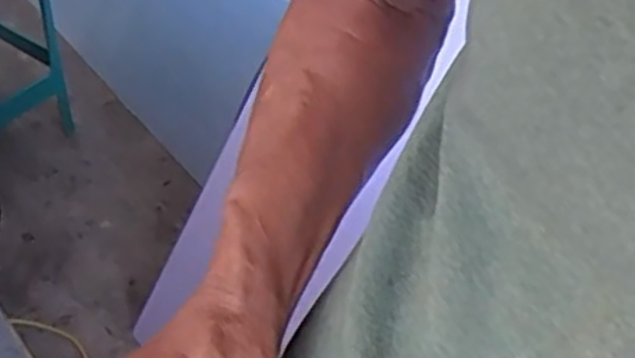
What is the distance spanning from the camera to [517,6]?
0.246 meters

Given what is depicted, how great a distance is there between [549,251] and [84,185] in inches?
60.84

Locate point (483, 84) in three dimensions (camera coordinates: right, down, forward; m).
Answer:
(0.048, -0.029, 0.256)

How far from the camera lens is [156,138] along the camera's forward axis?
1892mm

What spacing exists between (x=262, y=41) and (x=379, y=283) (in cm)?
180.2

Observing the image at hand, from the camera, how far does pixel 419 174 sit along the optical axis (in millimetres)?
314

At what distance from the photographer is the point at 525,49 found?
0.240 meters

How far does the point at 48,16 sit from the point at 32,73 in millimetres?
325

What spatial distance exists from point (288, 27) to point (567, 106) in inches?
8.08

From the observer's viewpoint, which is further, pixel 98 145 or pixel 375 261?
pixel 98 145

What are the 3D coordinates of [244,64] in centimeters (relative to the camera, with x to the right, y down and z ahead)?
(-18.3, -28.5, 203.2)

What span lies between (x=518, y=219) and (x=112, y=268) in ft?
4.406

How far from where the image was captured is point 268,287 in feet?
1.051

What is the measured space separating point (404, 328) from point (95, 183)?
4.979 feet

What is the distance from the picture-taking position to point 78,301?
1463mm

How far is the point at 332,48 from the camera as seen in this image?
39.5 centimetres

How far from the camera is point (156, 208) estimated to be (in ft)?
5.626

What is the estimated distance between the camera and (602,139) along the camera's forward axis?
0.221 metres

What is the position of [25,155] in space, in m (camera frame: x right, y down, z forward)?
(-0.615, -0.047, 1.656)

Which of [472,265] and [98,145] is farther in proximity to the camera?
[98,145]
